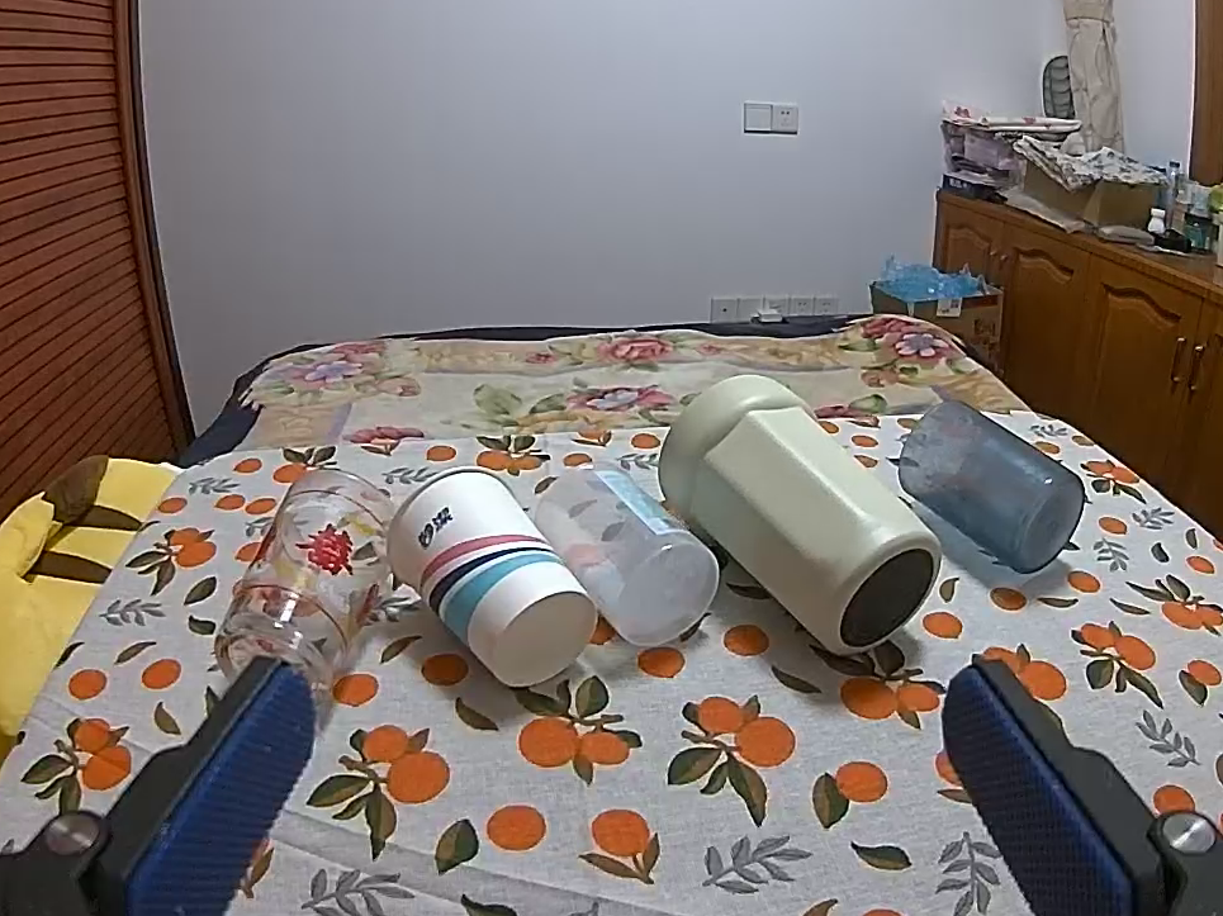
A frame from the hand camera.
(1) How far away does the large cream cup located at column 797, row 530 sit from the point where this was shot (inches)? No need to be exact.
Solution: 13 in
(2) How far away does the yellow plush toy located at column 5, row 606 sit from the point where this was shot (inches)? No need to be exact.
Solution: 17 in
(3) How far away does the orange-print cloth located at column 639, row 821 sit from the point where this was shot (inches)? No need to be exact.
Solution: 10 in
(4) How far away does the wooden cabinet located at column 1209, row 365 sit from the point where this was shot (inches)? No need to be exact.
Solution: 51 in
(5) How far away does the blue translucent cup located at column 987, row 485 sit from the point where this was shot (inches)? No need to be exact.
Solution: 15 in
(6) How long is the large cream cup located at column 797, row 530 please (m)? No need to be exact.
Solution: 0.15 m
